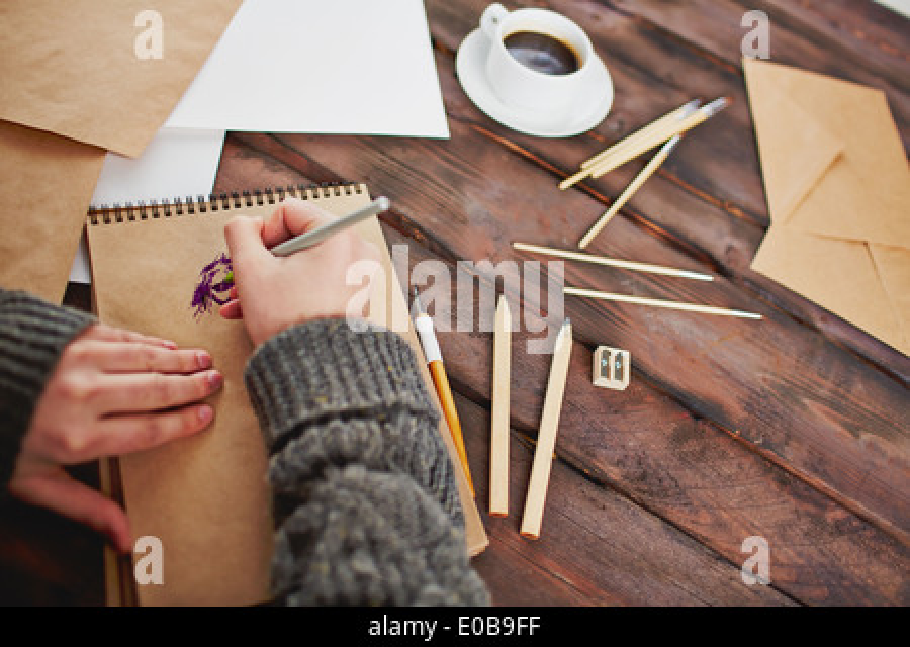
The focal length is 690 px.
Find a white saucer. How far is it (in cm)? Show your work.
Pixel: (524, 118)
Edge pixels: (456, 71), (603, 118)
Size in pixels = √((603 - 456)² + (118 - 71)²) = 154 px
Physical size ≈ 14.0 cm
Depth = focal length · physical size / size in pixels = 690 · 14.0 / 154 = 62.7 cm
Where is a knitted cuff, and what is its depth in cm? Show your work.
Pixel: (330, 377)
Edge pixels: (247, 385), (417, 368)
Size in pixels = √((417 - 247)² + (385 - 368)²) = 171 px
Physical size ≈ 10.7 cm
Depth = focal length · physical size / size in pixels = 690 · 10.7 / 171 = 43.2 cm
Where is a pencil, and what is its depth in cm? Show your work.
Pixel: (547, 435)
Edge pixels: (528, 538), (567, 320)
Size in pixels = √((567 - 528)² + (538 - 320)²) = 221 px
Physical size ≈ 15.9 cm
Depth = focal length · physical size / size in pixels = 690 · 15.9 / 221 = 49.6 cm
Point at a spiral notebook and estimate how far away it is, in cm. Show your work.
Pixel: (233, 451)
Edge pixels: (209, 201), (213, 601)
Size in pixels = √((213 - 209)² + (601 - 201)²) = 400 px
Physical size ≈ 26.0 cm
Depth = focal length · physical size / size in pixels = 690 · 26.0 / 400 = 44.9 cm
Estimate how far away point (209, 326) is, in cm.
48.5
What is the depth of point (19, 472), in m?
0.40
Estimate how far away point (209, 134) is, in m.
0.56
